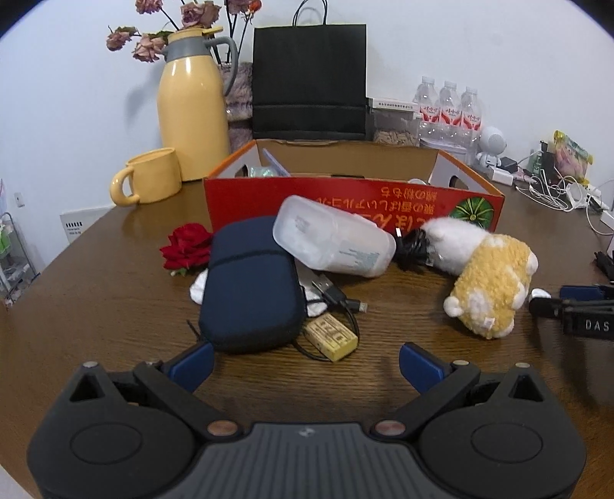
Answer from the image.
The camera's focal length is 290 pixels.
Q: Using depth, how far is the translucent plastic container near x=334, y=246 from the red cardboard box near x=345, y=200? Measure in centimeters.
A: roughly 10 centimeters
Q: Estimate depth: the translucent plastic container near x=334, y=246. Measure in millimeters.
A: roughly 195 millimeters
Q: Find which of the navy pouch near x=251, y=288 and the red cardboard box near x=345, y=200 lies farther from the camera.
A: the red cardboard box
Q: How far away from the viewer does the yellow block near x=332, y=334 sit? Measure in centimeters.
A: roughly 18 centimeters
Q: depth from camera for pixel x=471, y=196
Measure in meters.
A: roughly 0.25 meters
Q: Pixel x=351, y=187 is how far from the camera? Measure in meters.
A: roughly 0.26 meters
